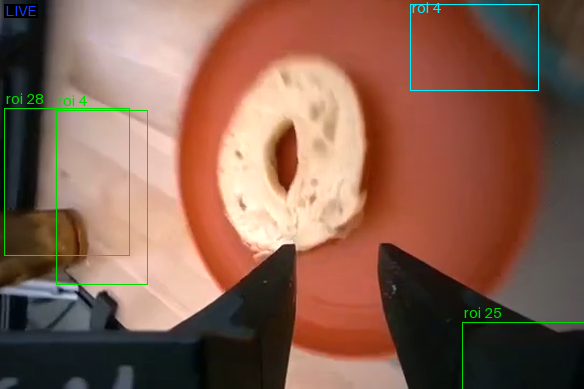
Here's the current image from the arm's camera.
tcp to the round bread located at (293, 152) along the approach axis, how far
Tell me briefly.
Roughly 88 millimeters ahead of the tips.
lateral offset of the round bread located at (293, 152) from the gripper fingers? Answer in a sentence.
My estimate is 18 millimeters to the left.
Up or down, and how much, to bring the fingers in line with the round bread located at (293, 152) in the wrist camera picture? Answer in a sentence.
That's 12 millimeters up, gripper frame.
